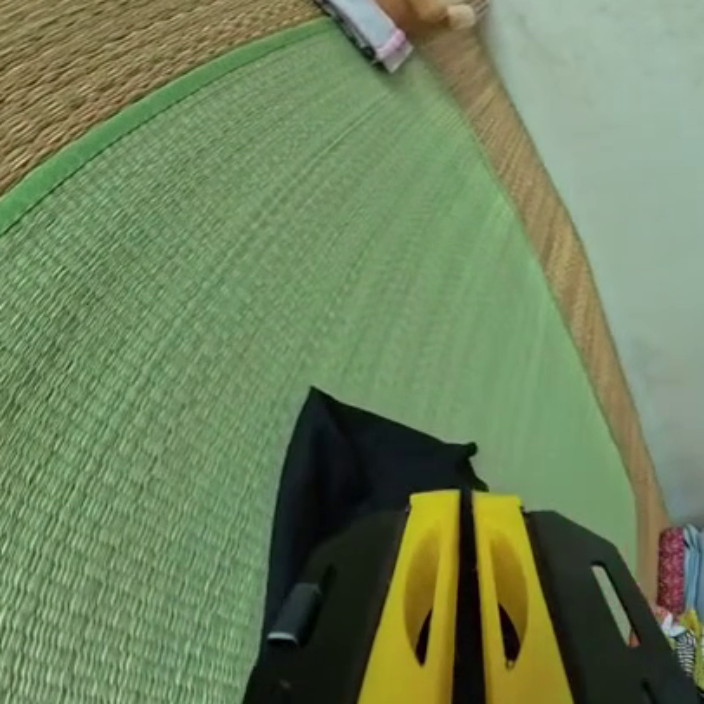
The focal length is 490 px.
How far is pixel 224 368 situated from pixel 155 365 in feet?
0.14

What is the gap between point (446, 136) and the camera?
0.62 metres

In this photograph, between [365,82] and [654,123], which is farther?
[654,123]

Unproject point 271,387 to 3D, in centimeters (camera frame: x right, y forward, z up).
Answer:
(-5.0, 30.6, -2.0)

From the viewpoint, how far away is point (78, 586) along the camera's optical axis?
0.18 metres

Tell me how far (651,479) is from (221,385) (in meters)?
1.48

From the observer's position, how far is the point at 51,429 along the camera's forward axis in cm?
19.7

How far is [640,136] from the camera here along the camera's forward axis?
81.9 cm

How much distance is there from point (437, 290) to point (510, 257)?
0.782 feet

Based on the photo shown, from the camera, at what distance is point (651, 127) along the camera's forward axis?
798mm

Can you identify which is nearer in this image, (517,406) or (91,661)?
(91,661)

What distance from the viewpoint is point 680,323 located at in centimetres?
104.6

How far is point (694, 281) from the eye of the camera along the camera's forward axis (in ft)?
3.16

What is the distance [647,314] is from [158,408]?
1.17 m

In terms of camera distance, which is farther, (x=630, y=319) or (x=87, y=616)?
(x=630, y=319)

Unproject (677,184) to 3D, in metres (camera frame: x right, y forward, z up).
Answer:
(0.617, 0.847, 0.388)

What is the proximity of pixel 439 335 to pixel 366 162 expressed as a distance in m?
0.18

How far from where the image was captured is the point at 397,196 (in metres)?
0.49

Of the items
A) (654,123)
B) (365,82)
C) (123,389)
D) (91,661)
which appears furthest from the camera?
(654,123)

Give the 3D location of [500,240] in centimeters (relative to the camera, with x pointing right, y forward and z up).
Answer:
(19.8, 67.3, 16.4)

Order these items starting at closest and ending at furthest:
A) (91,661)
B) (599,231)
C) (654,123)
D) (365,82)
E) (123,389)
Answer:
1. (91,661)
2. (123,389)
3. (365,82)
4. (654,123)
5. (599,231)

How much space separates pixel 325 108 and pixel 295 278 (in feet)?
0.60

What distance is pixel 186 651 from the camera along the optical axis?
0.20m
